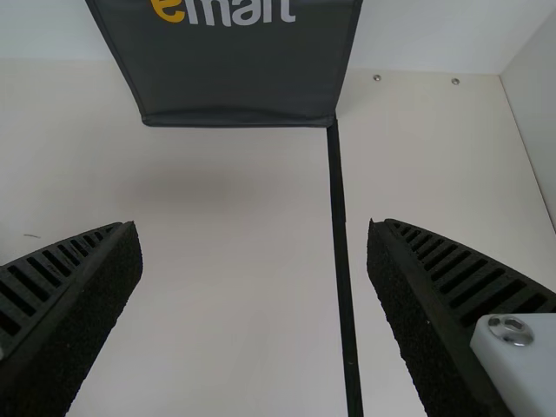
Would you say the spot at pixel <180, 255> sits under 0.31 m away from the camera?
Nope
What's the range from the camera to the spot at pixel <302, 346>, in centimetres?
40.3 cm
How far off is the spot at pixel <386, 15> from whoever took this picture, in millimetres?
506 mm
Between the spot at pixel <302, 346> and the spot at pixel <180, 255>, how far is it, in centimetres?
19.0 cm
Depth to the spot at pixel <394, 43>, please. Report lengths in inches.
21.7 in
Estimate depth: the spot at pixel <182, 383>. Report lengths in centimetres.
38.1 cm
